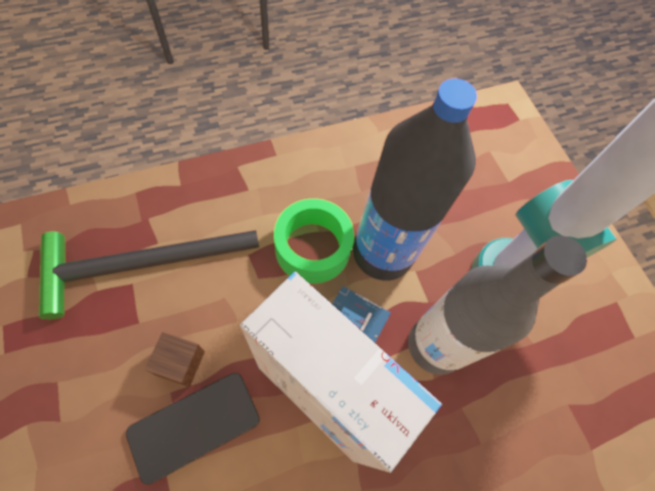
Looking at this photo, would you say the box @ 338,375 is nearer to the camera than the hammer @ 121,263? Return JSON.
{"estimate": true}
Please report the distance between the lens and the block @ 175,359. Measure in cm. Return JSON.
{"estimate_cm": 50.6}
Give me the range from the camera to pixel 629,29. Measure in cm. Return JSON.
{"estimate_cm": 199.7}
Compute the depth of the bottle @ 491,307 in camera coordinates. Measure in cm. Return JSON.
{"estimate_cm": 37.4}
